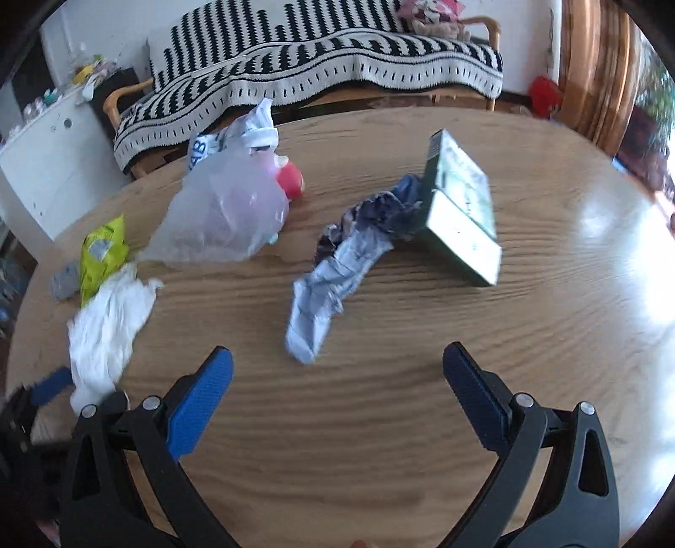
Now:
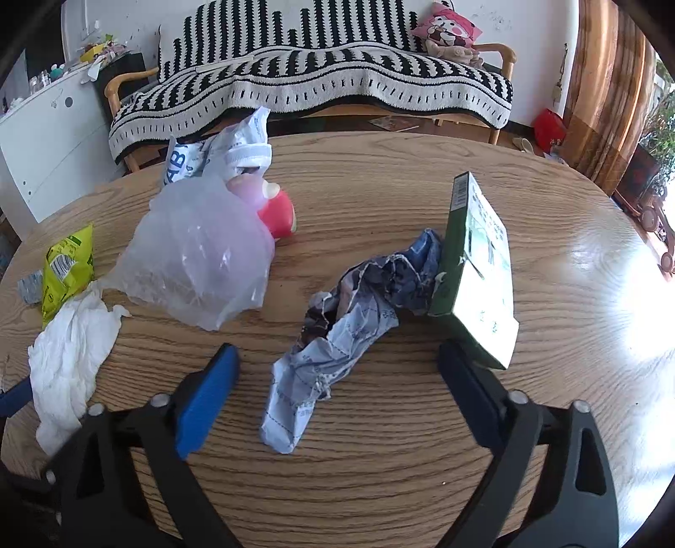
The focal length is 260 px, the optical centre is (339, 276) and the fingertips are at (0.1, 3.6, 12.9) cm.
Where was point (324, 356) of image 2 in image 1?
[334, 273]
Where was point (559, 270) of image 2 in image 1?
[544, 209]
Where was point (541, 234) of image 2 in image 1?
[525, 180]
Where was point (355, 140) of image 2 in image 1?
[351, 118]
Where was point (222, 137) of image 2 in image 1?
[234, 126]
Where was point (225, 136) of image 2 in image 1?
[236, 125]
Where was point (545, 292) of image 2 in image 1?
[531, 225]
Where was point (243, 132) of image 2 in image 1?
[252, 120]
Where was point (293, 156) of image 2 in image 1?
[297, 138]
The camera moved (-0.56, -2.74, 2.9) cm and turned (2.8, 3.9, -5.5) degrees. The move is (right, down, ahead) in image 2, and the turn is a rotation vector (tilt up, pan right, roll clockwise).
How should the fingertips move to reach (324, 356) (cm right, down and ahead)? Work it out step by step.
Match in image 1: (334, 273)
Lens distortion: small
Without the rotation = (334, 273) rotated by (-2.8, -3.9, 5.5) degrees = (316, 284)
Disparity in y = 284 - 356 = -72 px
Pixels from centre = 284 - 276 = 8 px
Depth = (focal length · move down - pixels from centre · move ahead) / disparity = (260 · (-2.74) - 8 · 2.9) / (-72) = (-712.4 - 23.2) / (-72) = -735.6 / (-72) = 10.2 cm
Right of the camera ≈ -0.6 cm
Down from the camera ≈ 3.3 cm
From the fingertips = (right, down, depth) - fingertips = (-0.6, 3.3, 10.2) - (0.1, 3.6, 12.9) = (-0.7, -0.3, -2.7) cm
Is that point where the fingertips would close? maybe
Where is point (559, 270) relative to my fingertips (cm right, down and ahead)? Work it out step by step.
Match in image 1: (544, 209)
Lens distortion: too large to triangulate
Depth by eye ≈ 14.5 cm
Right of the camera ≈ 16.8 cm
Down from the camera ≈ -0.4 cm
From the fingertips = (right, down, depth) - fingertips = (16.8, -0.4, 14.5) - (0.1, 3.6, 12.9) = (16.7, -4.0, 1.6) cm
Is that point where the fingertips would close? no
